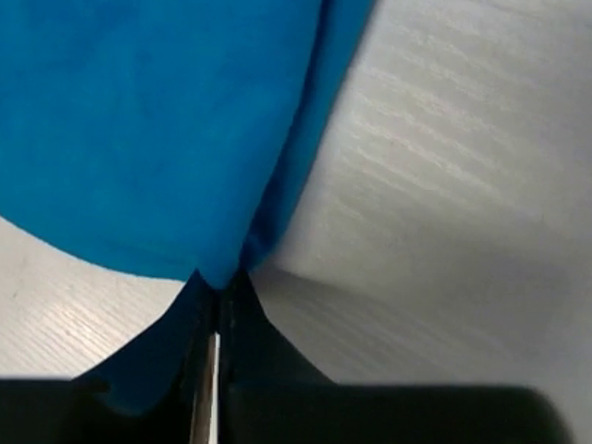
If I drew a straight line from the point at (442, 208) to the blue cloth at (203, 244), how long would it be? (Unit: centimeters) 5.7cm
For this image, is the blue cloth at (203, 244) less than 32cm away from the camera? yes
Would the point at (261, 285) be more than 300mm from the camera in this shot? no
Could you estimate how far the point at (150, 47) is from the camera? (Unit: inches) 5.1in
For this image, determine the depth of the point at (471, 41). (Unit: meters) 0.106m
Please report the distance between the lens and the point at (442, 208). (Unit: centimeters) 11.8cm
